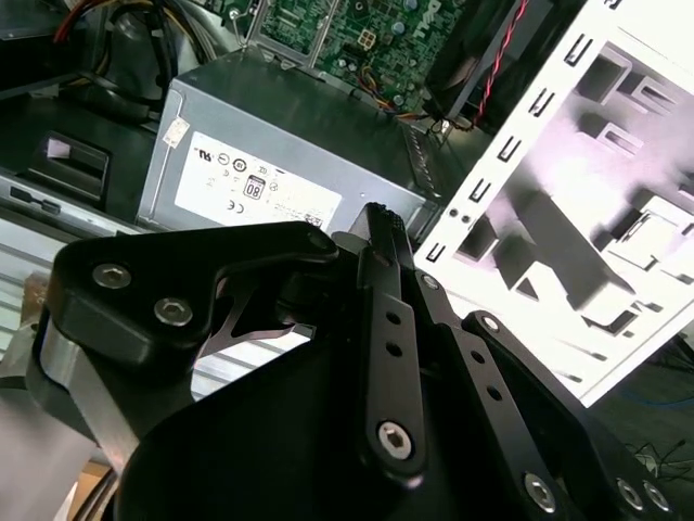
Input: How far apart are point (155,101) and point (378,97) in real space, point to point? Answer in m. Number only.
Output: 0.179
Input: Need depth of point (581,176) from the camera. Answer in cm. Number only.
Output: 36.5
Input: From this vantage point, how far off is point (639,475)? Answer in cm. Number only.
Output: 8.1
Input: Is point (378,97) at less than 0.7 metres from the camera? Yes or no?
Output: Yes.
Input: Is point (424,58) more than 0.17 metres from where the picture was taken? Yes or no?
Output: Yes.
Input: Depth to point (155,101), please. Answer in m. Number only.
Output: 0.342
